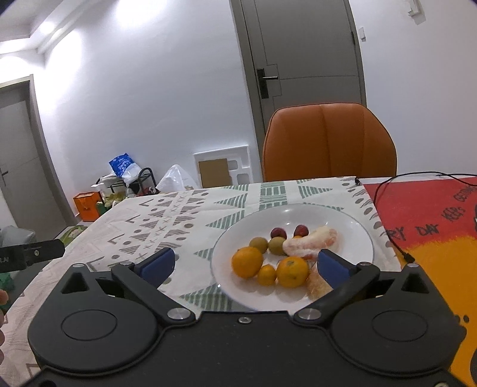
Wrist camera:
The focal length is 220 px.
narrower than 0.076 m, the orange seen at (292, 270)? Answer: yes
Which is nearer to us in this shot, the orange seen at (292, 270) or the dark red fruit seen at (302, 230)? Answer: the orange
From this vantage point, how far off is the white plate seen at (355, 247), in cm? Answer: around 26.0 cm
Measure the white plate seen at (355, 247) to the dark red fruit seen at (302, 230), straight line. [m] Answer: around 0.083 m
